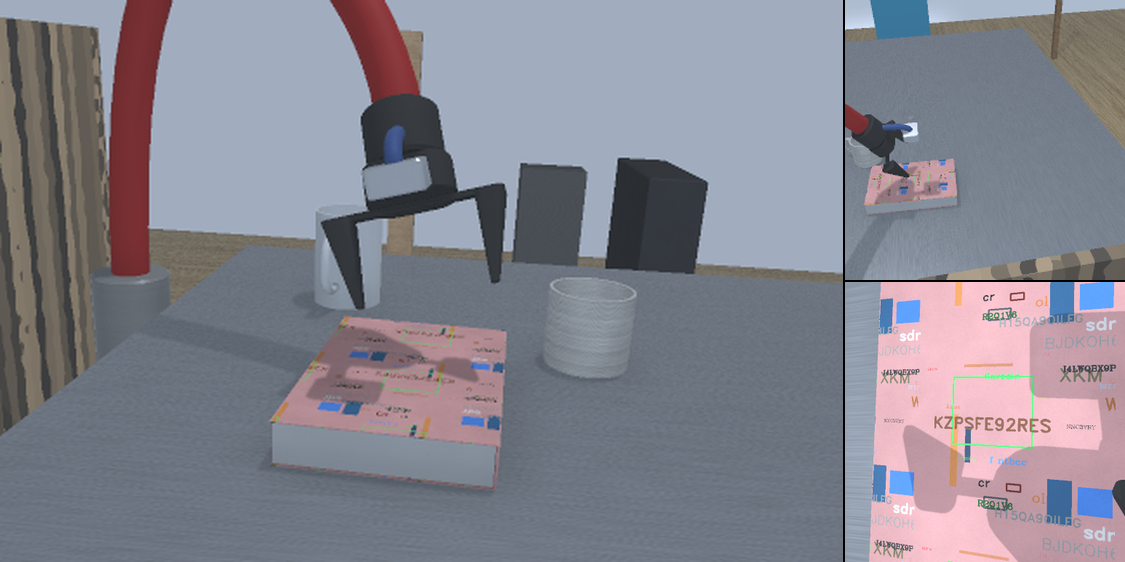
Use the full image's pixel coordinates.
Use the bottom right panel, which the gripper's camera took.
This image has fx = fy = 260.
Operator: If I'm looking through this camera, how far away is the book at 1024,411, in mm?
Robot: Its depth is about 145 mm.
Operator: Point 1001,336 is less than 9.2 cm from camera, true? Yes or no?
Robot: No
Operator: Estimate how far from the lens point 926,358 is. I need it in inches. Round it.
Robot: Depth: 6 in.
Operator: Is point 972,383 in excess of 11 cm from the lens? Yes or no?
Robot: Yes
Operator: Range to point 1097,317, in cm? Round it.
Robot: Looks like 14 cm.
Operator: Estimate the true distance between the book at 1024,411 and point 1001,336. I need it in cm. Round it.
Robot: I'd say 4 cm.
